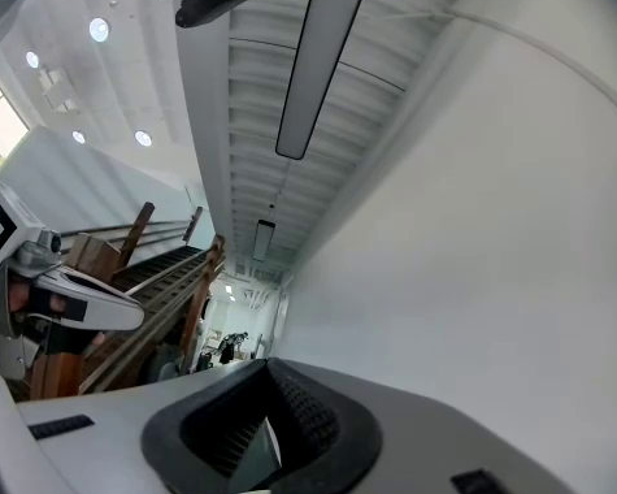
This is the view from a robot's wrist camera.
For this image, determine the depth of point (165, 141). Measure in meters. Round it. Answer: 1.96 m
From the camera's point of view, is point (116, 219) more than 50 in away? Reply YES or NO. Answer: YES
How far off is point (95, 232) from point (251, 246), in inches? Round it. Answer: 97 in
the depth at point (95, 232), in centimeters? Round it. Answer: 159 cm
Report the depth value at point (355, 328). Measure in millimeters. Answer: 971 mm
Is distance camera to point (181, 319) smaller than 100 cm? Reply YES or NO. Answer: NO
